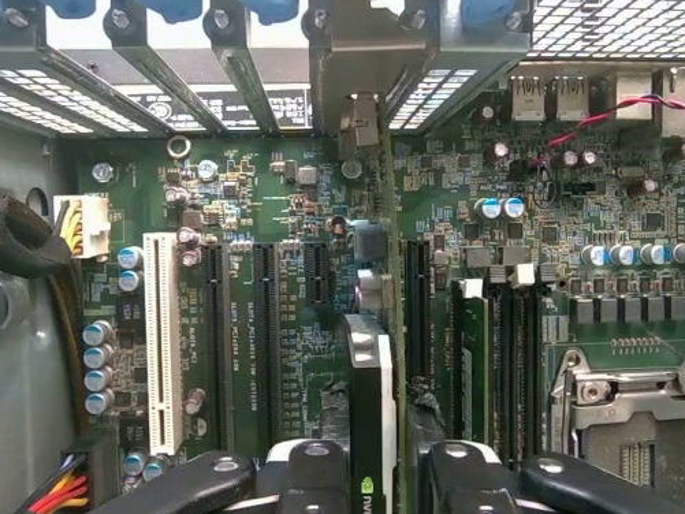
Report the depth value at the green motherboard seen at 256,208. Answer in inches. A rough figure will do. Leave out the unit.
9
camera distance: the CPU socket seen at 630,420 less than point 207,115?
nope
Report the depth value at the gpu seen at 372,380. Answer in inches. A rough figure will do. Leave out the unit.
5
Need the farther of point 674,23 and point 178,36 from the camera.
point 674,23
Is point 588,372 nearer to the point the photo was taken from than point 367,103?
nope
